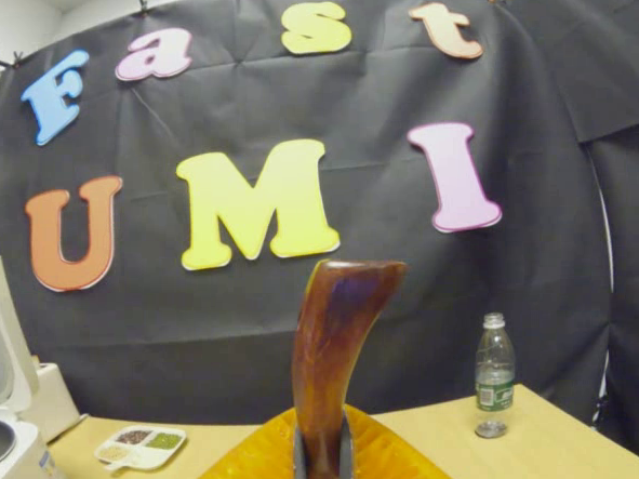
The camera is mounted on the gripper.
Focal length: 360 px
Point <147, 292> and point <330, 375>: distance? In cm, please. Roughly is fine. Format: JSON
Answer:
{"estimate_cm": 74}
Point <199, 57> and the brown wooden spoon at <331, 354>: distance? In cm, please. Roughly is fine. Format: JSON
Answer:
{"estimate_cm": 99}
Point <239, 437> and point <200, 327>: distance? In cm, please. Roughly is fine. Format: JSON
Answer:
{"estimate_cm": 29}
Point <306, 160> and point <486, 258>: distance? In cm, please. Roughly is fine. Format: JSON
Answer:
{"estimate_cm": 49}
What's the camera depth reading for point <486, 258>? In cm, please. Roughly is fine. Format: JSON
Answer:
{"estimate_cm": 75}
